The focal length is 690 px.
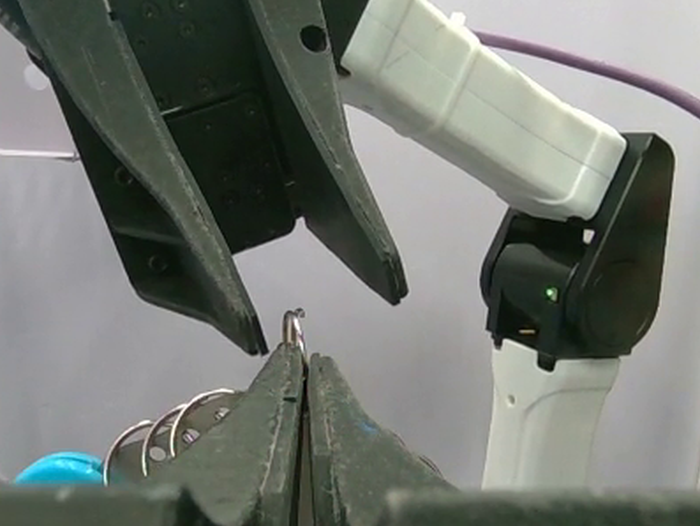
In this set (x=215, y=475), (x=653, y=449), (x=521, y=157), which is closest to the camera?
(x=215, y=475)

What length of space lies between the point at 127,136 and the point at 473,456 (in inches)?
25.98

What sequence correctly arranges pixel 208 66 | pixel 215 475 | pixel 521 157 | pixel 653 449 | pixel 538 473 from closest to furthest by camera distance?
1. pixel 215 475
2. pixel 208 66
3. pixel 521 157
4. pixel 538 473
5. pixel 653 449

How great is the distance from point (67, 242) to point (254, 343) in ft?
2.098

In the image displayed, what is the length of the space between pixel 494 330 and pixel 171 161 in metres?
0.310

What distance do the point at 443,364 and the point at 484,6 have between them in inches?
14.49

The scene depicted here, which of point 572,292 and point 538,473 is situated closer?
point 572,292

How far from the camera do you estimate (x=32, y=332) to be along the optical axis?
750 mm

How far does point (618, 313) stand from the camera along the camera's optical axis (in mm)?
404

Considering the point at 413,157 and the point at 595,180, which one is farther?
the point at 413,157

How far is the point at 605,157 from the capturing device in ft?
1.286

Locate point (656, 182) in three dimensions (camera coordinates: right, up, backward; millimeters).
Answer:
(171, 45, -395)

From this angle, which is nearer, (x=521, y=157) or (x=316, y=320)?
(x=521, y=157)

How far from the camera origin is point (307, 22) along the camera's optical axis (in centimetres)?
20.3

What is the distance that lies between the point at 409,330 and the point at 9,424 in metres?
0.470

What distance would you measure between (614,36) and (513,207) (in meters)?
0.350

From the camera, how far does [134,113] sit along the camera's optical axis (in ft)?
0.603

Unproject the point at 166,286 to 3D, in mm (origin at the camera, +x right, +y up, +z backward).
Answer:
(-56, -7, -209)

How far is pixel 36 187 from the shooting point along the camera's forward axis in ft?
2.384

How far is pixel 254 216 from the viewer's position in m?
0.237

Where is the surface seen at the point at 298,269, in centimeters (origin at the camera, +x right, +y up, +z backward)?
(-5.5, -0.7, -73.6)

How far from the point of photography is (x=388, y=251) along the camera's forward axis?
17.1 cm

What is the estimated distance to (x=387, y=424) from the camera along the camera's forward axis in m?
0.759
